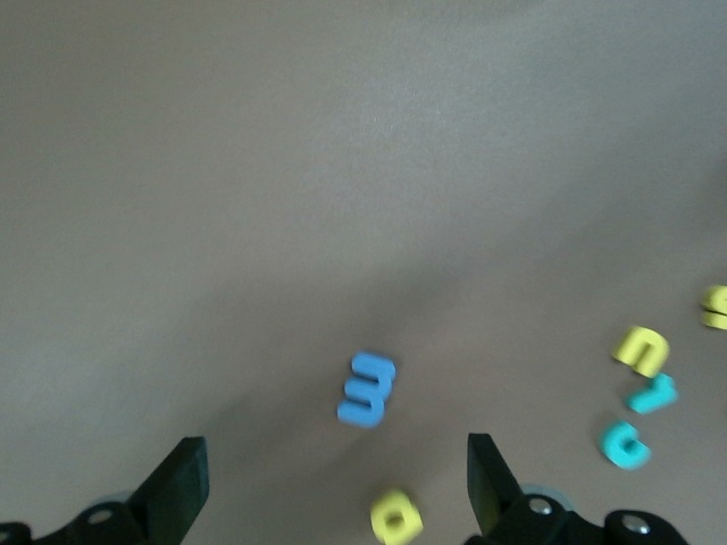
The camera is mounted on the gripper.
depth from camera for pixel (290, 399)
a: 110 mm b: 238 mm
b: 238 mm
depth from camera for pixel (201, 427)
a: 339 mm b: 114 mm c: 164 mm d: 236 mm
d: 236 mm
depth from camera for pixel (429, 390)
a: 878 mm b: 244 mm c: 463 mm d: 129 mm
b: 244 mm
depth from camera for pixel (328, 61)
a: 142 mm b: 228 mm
b: 228 mm
